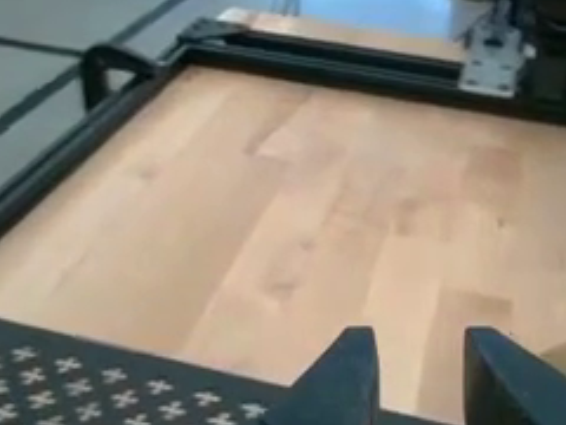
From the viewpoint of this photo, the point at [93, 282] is 50.4 cm away.
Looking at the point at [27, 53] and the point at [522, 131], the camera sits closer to the point at [522, 131].
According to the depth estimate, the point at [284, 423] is 7.4 cm from the camera.
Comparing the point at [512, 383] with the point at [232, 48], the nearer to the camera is the point at [512, 383].
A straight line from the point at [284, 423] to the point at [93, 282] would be 44.7 cm long.
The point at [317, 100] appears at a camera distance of 74.0 cm.
